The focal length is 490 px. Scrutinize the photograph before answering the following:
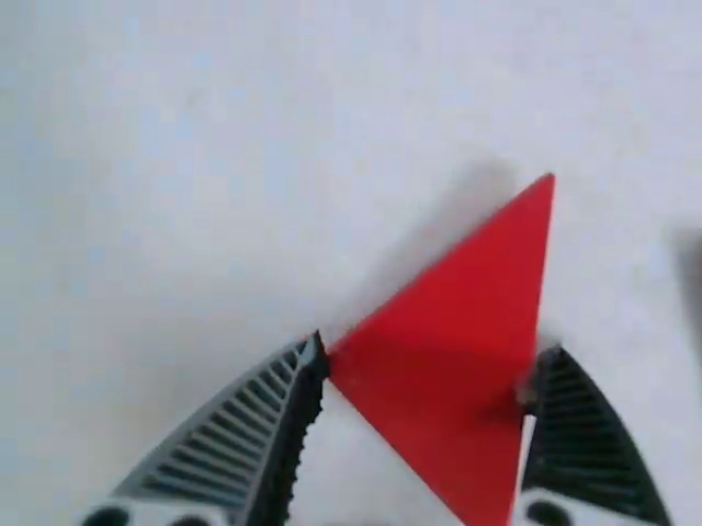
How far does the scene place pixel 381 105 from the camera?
11.0 cm

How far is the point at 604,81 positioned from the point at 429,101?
3.7 cm

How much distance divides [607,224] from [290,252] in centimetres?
7.4

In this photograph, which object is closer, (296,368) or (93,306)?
(296,368)

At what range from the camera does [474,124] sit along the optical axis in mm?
109

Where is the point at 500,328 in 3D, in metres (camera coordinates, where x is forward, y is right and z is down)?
(0.112, 0.034, 0.015)

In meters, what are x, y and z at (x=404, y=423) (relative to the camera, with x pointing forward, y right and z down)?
(0.125, 0.013, 0.041)

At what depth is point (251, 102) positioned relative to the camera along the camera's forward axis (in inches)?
4.43

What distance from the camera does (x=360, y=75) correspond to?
0.11m

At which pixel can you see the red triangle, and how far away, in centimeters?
(450, 374), 11.8 centimeters

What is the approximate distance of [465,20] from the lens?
0.10 m

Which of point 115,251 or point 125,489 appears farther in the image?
point 115,251

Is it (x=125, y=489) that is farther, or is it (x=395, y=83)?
(x=395, y=83)

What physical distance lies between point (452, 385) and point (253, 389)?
0.05 m

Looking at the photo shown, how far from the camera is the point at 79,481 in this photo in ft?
0.47

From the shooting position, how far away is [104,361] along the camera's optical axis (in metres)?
0.13

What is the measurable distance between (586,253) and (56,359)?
139 millimetres

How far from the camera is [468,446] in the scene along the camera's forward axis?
0.12 meters
